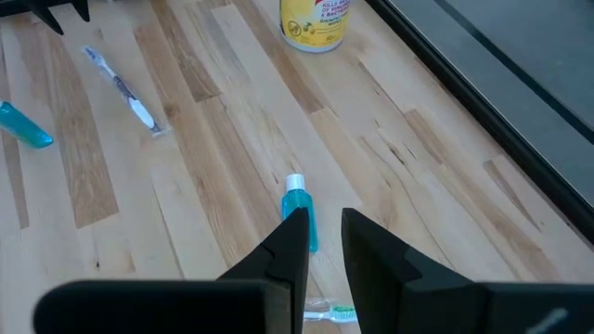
<question>Panning which way, right or left, would be a mistake if you want the small blue tube at column 19, row 125 centred in the shot?</question>
<answer>right</answer>
<question>Would pushing the small blue tube at column 19, row 125 toward the white cap at column 295, row 180 send it rightward in this image?</question>
<answer>yes</answer>
